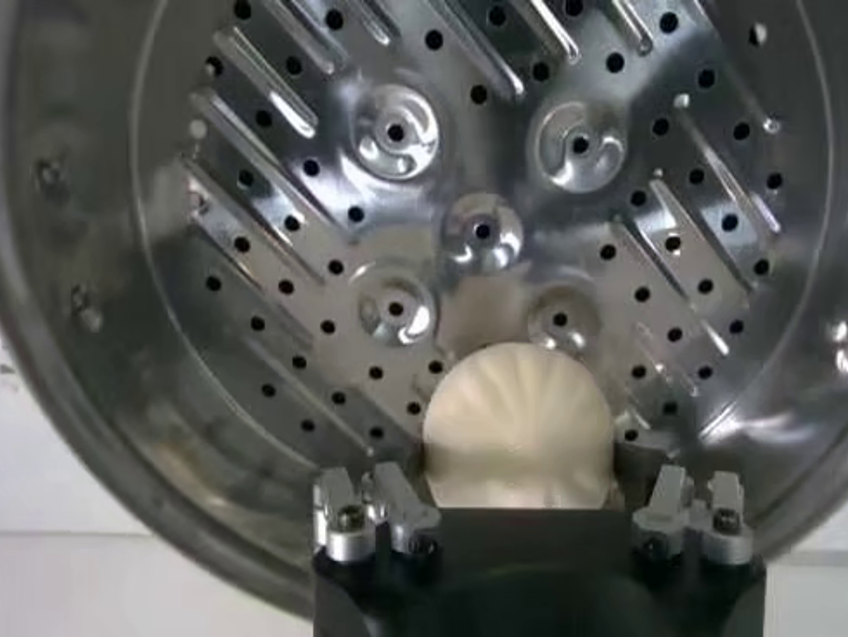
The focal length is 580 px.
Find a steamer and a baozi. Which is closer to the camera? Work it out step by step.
Steamer: at (35, 260), depth ~ 18.4 cm
Baozi: at (516, 424), depth ~ 23.4 cm
Compare the depths: 18.4 < 23.4
Closer: steamer
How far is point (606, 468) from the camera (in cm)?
23.5
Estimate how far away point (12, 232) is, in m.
0.17
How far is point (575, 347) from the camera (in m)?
0.26
